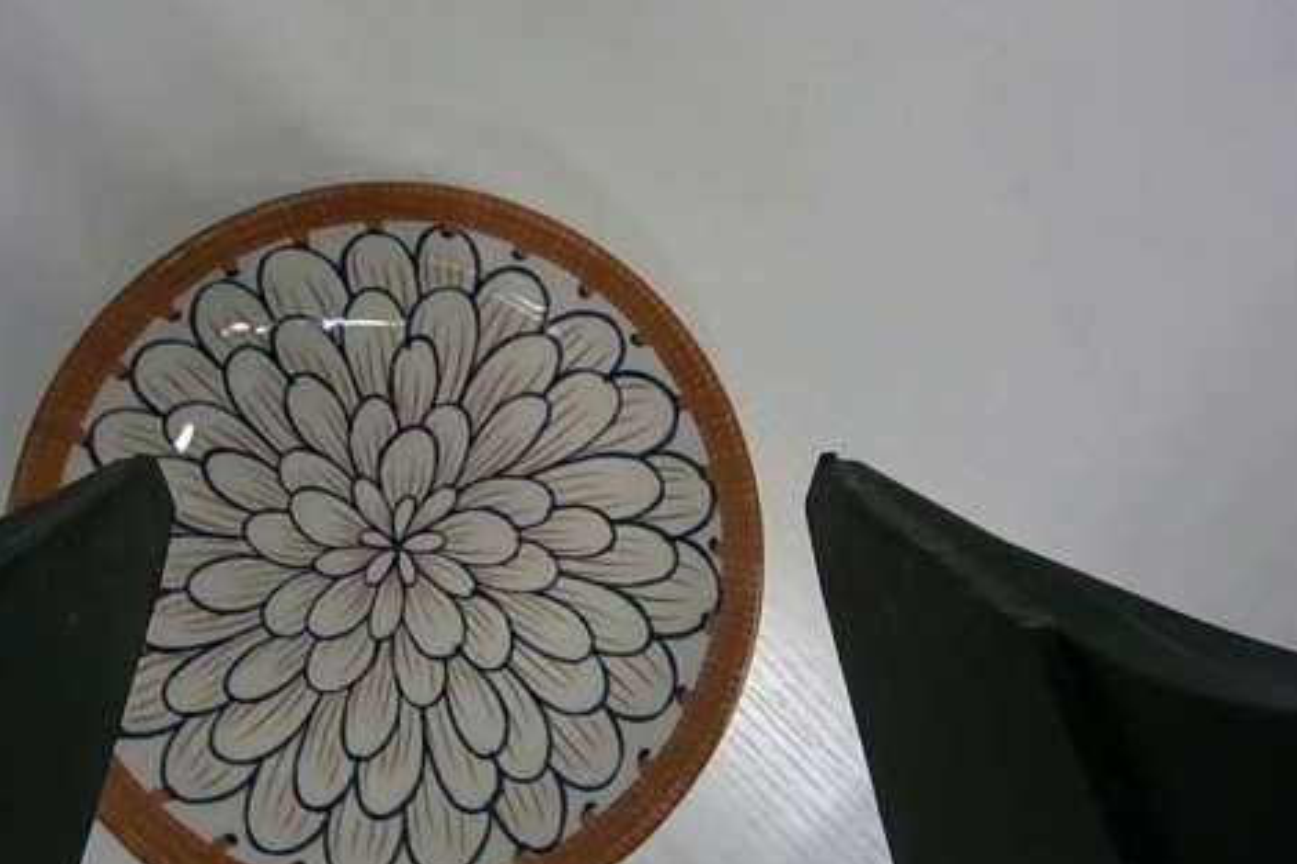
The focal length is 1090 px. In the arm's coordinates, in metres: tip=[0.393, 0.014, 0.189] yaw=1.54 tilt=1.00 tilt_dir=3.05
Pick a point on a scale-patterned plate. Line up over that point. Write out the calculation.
Scale-patterned plate: pixel (451, 639)
Spot straight below the gripper: (449, 485)
Error right in the picture ≈ 0.000 m
Error up in the picture ≈ -0.045 m
Picture right, in the arm's axes = (cos(yaw), sin(yaw)) = (cos(1.54), sin(1.54)) = (0.031, 1.000)
Picture up, in the arm's axes = (-sin(yaw), cos(yaw)) = (-1.000, 0.031)
Move = error right · picture right + error up · picture up = 0.000 · (0.031, 1.000) + (-0.045) · (-1.000, 0.031) = (0.045, -0.001) m
Target = tip + move = (0.393, 0.014) + (0.045, -0.001) = (0.438, 0.013) m
Length of the move = √(0.045² + (-0.001)²) = 0.045 m
Lined up already (within 0.02 m)? 0.045 ≥ 0.02, so no
